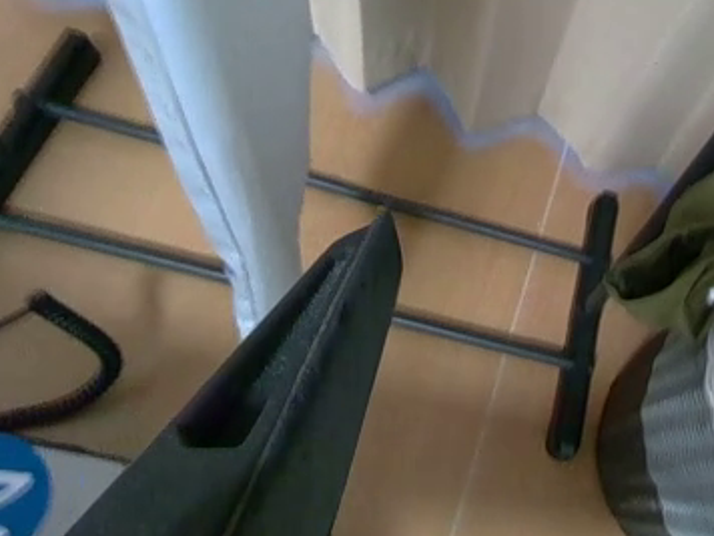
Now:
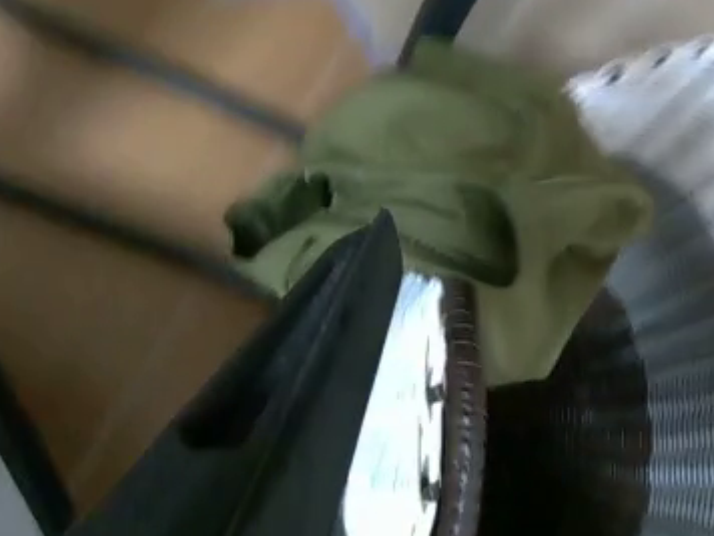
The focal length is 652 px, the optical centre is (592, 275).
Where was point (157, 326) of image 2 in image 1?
[483, 401]
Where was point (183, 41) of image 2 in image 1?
[458, 195]
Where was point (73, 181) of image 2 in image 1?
[412, 306]
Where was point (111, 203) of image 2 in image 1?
[438, 317]
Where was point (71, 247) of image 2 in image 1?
[419, 353]
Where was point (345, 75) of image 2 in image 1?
[565, 196]
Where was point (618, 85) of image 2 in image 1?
out of view
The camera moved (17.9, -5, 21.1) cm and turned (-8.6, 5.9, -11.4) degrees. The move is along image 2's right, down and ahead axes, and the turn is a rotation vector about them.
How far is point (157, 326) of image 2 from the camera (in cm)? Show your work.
Match in image 1: (483, 401)
Lens distortion: too large to triangulate
Estimated depth ≈ 62.4 cm
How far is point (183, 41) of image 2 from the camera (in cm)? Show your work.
Match in image 1: (458, 195)
Lens distortion: too large to triangulate
Estimated depth ≈ 65.6 cm
